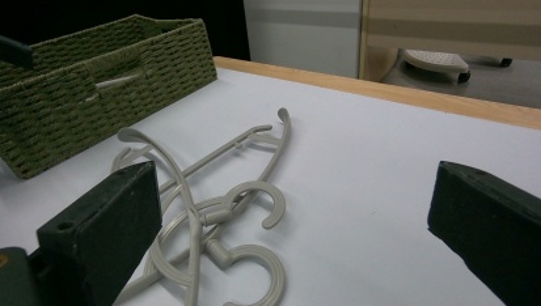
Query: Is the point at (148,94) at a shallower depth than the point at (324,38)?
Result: yes
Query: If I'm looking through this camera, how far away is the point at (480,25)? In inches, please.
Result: 44.2
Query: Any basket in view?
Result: yes
